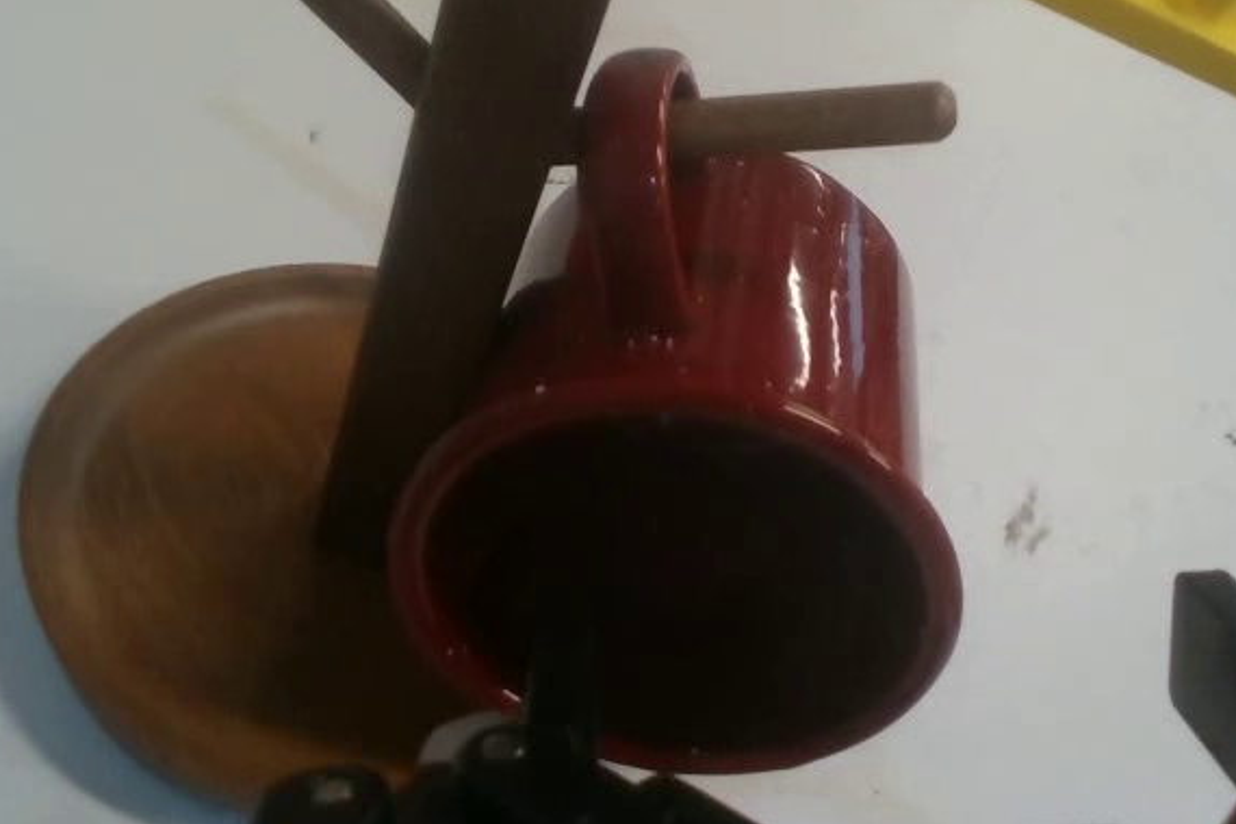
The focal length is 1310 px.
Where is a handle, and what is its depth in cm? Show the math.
Location: (623, 172)
Edge pixels: (630, 333), (641, 51)
Size in pixels = sqrt((641 - 630)^2 + (333 - 51)^2) = 282 px
True size ≈ 4.6 cm
Distance = focal length * true size / size in pixels = 1310 * 4.6 / 282 = 21.4 cm
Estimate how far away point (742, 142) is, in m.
0.205
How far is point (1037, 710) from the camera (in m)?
0.348
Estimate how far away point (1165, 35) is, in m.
0.862
